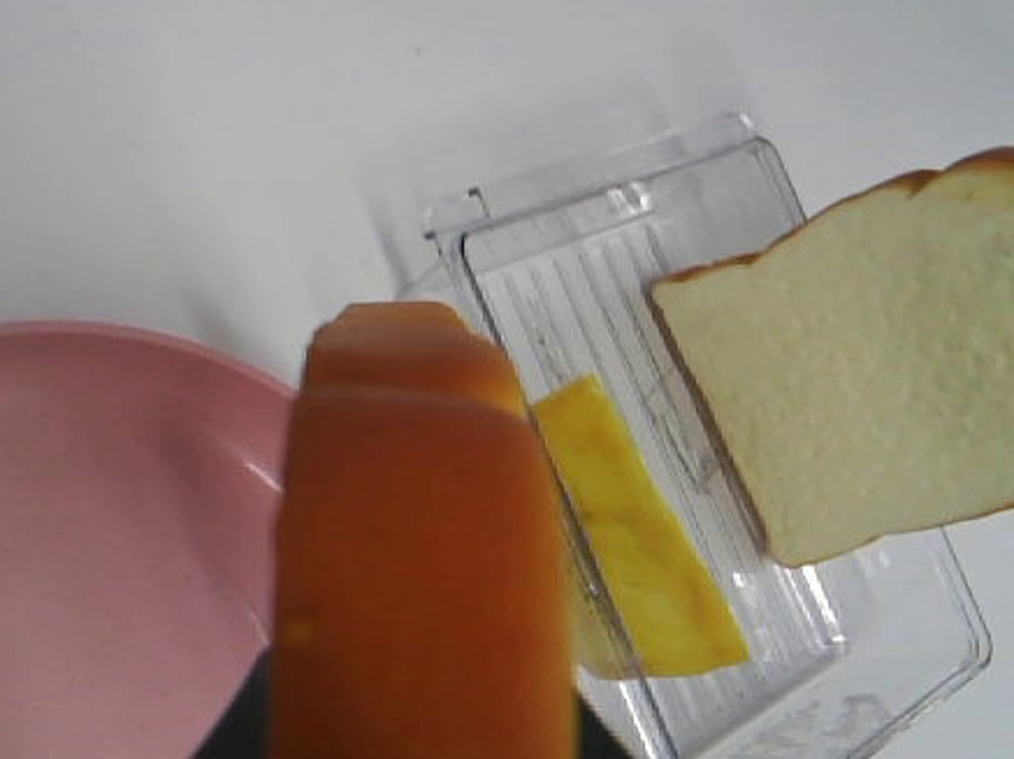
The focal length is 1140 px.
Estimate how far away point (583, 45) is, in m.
0.415
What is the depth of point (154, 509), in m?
0.301
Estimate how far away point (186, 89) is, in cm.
34.0
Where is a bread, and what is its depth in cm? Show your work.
Location: (924, 360)
Opposite edges: (863, 192), (995, 510)
Apparent span = √((995 - 863)² + (510 - 192)²) = 344 px
True span ≈ 9.9 cm
Distance = focal length × true span / apparent span = 1140 × 9.9 / 344 = 32.8 cm
